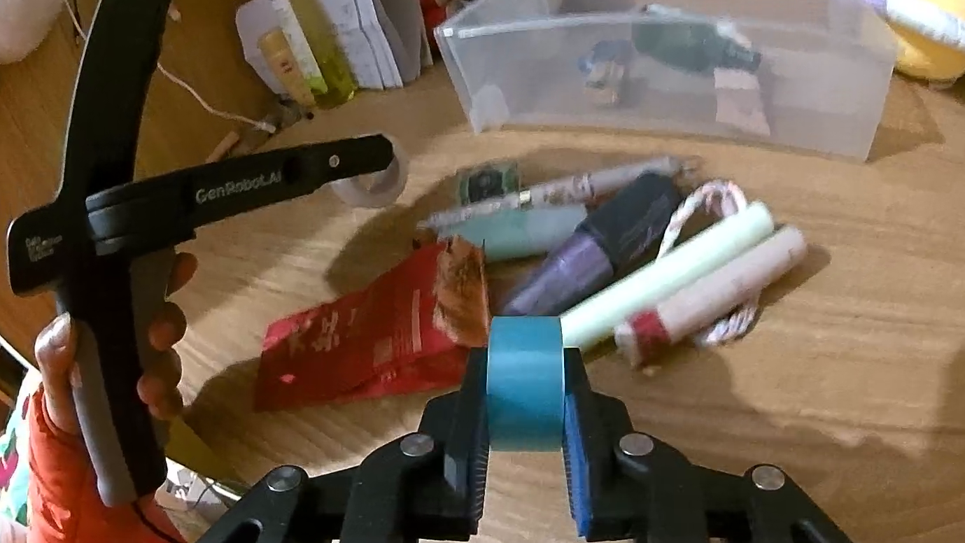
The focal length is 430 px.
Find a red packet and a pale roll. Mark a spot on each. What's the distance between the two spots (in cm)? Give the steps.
Red packet: pixel (360, 345), depth ≈ 17.0 cm
Pale roll: pixel (374, 191), depth ≈ 20.4 cm
Offset across the image ≈ 6.9 cm
Depth offset = 20.4 − 17.0 = 3.4 cm
Distance = √(offset across the image² + depth offset²) = √(6.9² + 3.4²) = 7.7 cm
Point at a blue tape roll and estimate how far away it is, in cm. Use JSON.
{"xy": [525, 394], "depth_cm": 9.7}
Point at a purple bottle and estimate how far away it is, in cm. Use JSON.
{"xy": [597, 247], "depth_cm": 16.3}
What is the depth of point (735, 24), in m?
0.16
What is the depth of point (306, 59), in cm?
36.3
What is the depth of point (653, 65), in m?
0.20
